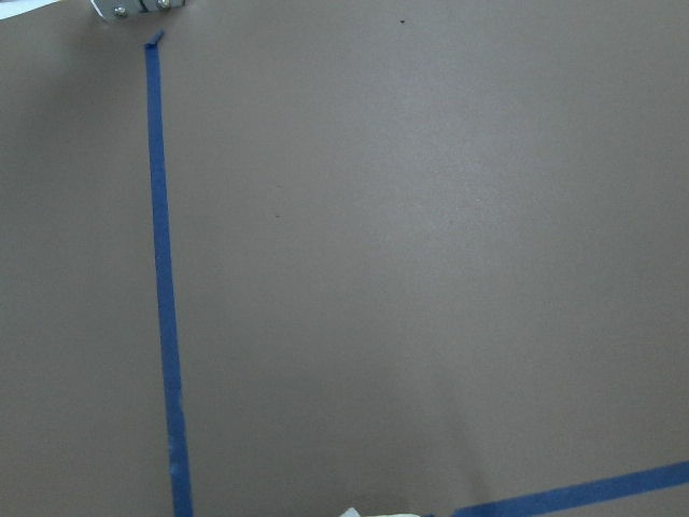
A string stretched from the spot at pixel column 324, row 86 to the spot at pixel column 67, row 21 would measure 21 centimeters.
In the comparison between the spot at pixel column 582, row 374 and the spot at pixel column 630, row 59, the closer to the camera is the spot at pixel column 582, row 374.
The distance between the lens and the spot at pixel column 420, row 386 is 27 centimeters.
Measured from the camera, the spot at pixel column 191, row 298 is 30 centimeters away.
